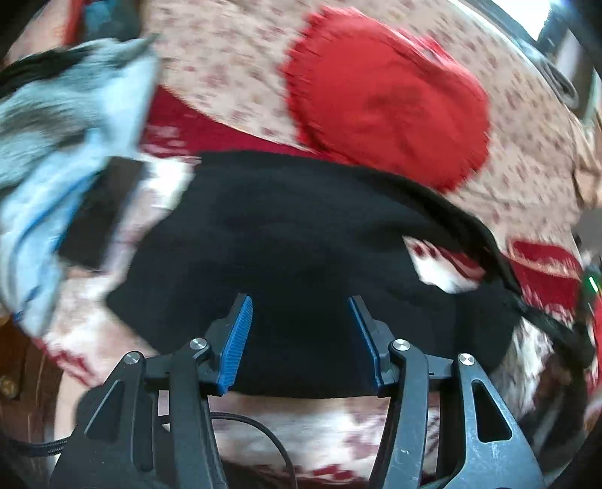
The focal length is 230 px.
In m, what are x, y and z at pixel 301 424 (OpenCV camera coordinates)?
(0.002, 0.148, 0.151)

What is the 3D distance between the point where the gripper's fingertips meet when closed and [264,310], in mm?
52

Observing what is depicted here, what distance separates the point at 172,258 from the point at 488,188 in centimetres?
65.0

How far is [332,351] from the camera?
17.0cm

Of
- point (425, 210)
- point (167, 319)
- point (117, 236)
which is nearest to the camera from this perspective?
point (167, 319)

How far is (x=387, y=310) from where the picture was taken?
0.199 meters

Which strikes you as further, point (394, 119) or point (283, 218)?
point (394, 119)

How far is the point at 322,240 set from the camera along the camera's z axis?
211mm

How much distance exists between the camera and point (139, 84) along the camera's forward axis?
0.780ft

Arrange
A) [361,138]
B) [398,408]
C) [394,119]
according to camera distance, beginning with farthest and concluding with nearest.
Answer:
1. [361,138]
2. [394,119]
3. [398,408]

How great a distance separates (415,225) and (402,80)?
23.7 cm

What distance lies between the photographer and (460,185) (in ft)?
1.409

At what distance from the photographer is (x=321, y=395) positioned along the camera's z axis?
15.6 centimetres

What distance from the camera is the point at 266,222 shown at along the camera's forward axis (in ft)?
0.683

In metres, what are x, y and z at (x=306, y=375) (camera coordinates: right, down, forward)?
(0.007, 0.099, 0.157)

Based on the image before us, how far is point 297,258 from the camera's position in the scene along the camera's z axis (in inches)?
7.70

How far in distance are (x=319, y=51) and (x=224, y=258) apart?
353 mm

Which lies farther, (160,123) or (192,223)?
(160,123)

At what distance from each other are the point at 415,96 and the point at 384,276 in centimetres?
29.8

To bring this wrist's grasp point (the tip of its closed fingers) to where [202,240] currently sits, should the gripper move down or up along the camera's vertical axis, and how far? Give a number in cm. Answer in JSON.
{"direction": "up", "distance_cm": 4.0}

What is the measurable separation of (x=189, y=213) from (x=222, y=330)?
0.490 ft

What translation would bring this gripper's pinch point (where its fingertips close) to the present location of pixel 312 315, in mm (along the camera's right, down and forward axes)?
(12, 20, 48)

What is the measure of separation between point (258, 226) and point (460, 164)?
40.2cm

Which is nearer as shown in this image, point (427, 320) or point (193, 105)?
point (427, 320)

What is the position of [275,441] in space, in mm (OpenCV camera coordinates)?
(-19, 161, 140)

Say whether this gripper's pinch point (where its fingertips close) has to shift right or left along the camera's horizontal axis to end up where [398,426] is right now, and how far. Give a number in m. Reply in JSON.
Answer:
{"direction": "right", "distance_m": 0.026}

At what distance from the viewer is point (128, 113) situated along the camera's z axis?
0.227 m
